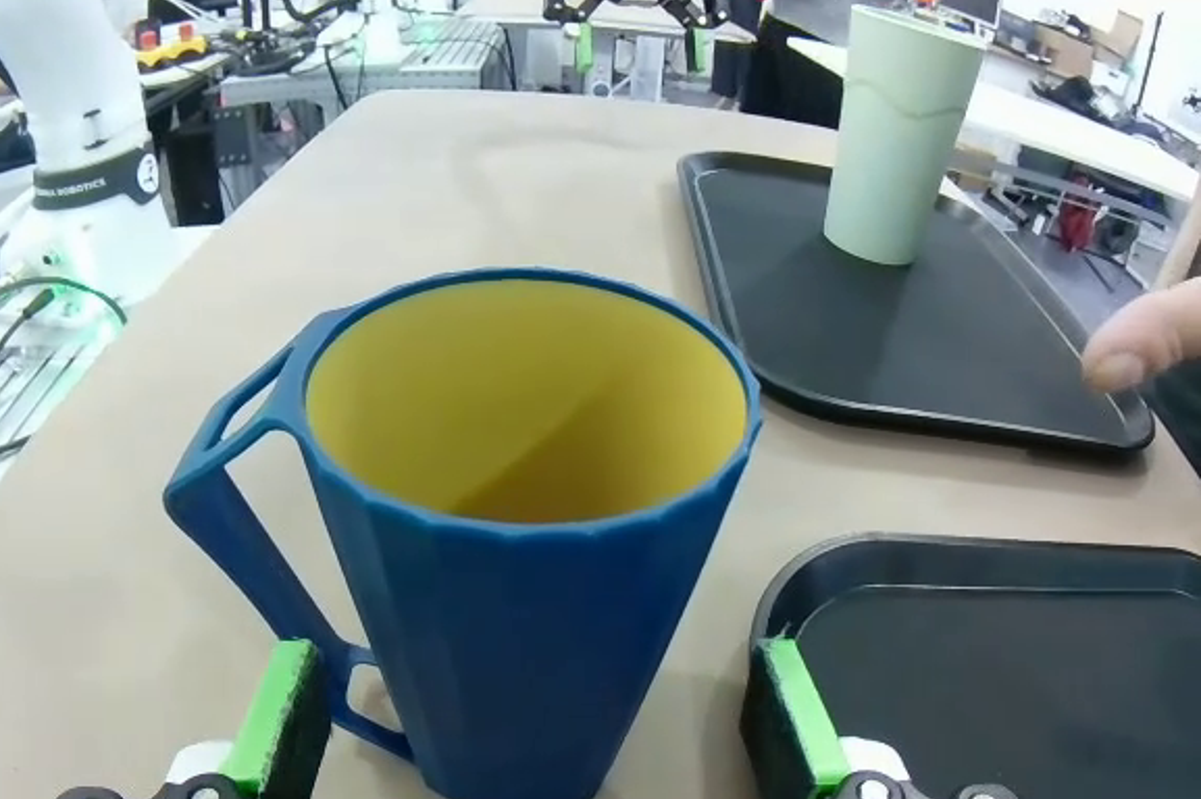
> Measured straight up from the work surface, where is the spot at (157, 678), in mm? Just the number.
0
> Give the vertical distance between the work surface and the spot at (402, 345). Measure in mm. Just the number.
109
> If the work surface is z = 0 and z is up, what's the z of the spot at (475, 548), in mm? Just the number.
116
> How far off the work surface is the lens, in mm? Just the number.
191
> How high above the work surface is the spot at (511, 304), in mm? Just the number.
113
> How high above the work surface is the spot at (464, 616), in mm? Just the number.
98
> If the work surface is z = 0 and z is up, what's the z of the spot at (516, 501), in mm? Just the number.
61
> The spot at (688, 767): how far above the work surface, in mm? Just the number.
0
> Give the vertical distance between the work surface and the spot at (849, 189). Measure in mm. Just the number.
44
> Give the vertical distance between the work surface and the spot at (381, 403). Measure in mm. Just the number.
100
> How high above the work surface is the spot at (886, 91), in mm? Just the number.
117
